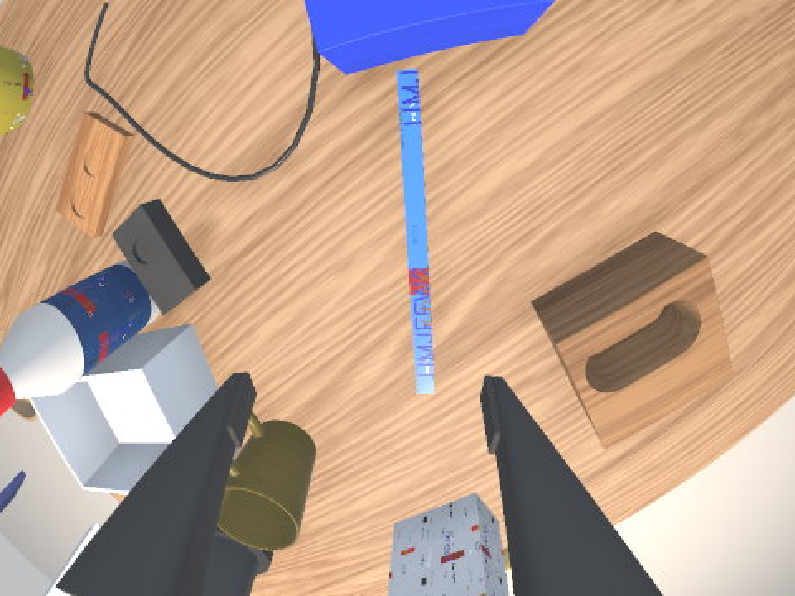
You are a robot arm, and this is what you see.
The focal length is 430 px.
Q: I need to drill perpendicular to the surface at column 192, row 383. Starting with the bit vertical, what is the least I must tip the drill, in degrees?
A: Approx. 90°
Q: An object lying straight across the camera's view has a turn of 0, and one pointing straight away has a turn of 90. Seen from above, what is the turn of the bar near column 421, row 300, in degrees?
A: Approx. 86°
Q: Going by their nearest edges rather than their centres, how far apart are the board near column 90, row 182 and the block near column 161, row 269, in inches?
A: Approx. 1 in
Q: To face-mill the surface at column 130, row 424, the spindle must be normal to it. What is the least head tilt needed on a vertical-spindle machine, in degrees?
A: Approx. 0°
